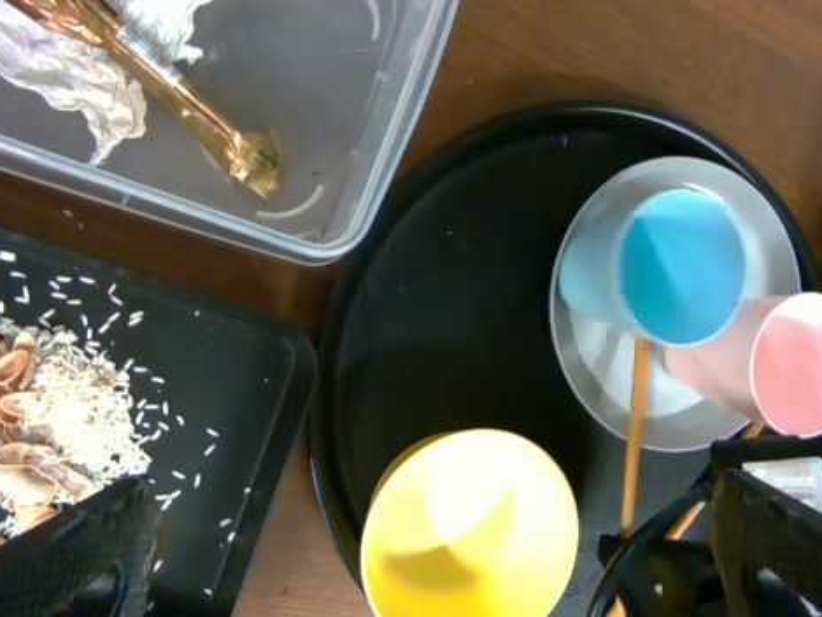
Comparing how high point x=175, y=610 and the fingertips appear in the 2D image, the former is lower.
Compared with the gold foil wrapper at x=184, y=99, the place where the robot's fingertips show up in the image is lower.
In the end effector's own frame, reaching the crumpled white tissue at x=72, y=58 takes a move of 18 centimetres left, 6 centimetres up and 22 centimetres forward.
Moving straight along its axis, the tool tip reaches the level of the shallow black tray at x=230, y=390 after 19 centimetres.
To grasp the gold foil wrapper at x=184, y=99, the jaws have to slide left.
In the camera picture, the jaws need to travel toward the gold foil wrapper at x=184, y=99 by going up.
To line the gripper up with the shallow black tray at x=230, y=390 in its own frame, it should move 11 centimetres left and 11 centimetres down.
